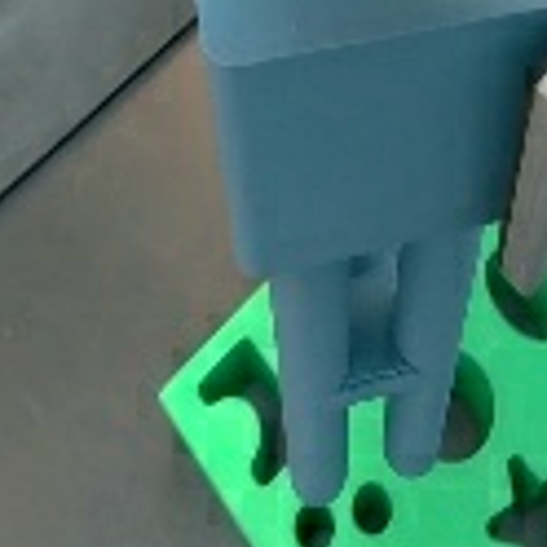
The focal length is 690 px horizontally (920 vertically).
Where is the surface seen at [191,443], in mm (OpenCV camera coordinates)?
(-44, 71, 398)

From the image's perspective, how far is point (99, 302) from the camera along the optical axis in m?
0.495

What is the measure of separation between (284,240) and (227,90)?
0.031 metres

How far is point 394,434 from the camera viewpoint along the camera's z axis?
20.6 centimetres

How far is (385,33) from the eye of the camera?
0.353 feet

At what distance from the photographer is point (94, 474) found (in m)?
0.451

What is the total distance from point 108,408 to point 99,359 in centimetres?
2.8

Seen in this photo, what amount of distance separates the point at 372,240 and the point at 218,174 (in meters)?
0.393

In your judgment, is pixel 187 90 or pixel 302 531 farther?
pixel 187 90

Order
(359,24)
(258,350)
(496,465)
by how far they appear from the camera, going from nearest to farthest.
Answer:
(359,24) < (496,465) < (258,350)

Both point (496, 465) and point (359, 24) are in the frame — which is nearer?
point (359, 24)

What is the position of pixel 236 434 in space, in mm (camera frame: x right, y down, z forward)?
(-20, 68, 397)

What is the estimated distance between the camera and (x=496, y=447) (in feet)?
1.234

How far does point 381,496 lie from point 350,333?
21.5 cm

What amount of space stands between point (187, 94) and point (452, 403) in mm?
274

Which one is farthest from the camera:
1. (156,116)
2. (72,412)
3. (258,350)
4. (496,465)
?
(156,116)

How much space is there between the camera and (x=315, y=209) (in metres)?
0.131

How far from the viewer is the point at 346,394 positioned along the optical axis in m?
0.182

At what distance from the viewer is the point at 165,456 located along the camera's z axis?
0.450 metres

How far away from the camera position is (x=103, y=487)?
1.467ft

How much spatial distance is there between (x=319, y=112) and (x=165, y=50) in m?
0.480

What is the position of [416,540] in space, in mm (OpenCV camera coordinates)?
(77, 107, 364)

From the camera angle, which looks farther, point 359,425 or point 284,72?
point 359,425
